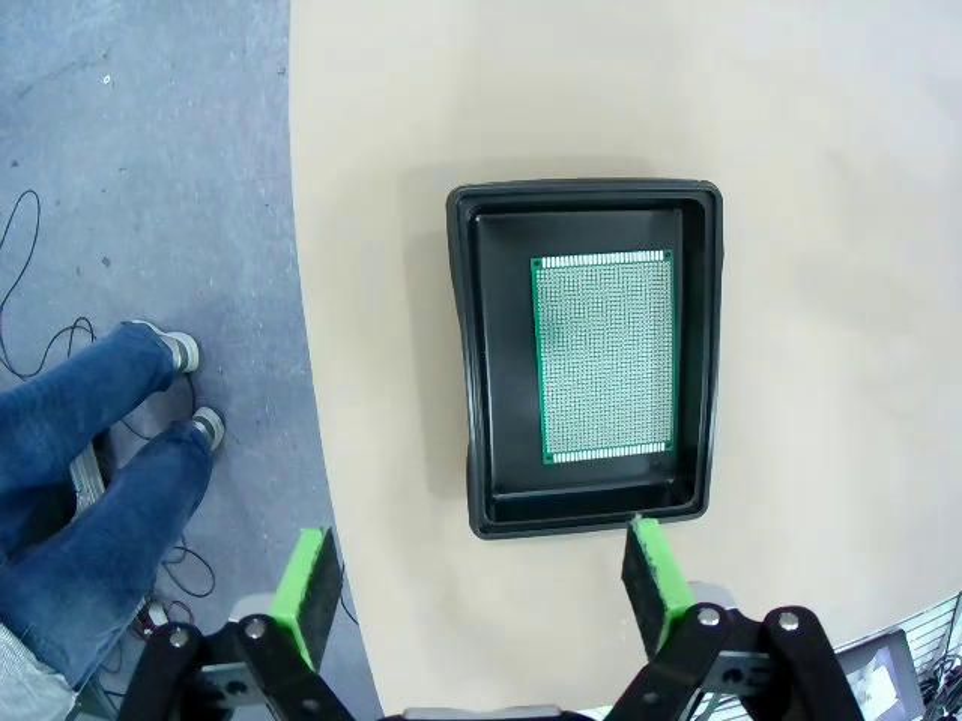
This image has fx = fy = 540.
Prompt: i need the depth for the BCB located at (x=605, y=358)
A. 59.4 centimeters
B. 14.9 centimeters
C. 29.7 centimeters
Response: C. 29.7 centimeters

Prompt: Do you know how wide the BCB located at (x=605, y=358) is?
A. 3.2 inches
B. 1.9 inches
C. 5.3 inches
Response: A. 3.2 inches

